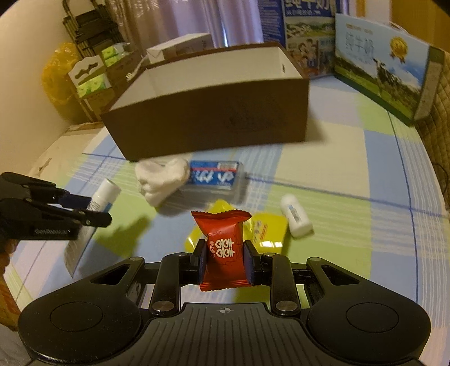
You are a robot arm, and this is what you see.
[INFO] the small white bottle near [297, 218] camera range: 22.3 centimeters.
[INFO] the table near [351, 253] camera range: 20.7 centimeters.
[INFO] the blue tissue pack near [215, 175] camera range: 28.1 centimeters.
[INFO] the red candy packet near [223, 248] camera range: 13.4 centimeters.
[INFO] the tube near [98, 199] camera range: 22.1 centimeters.
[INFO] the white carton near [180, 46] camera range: 50.2 centimeters.
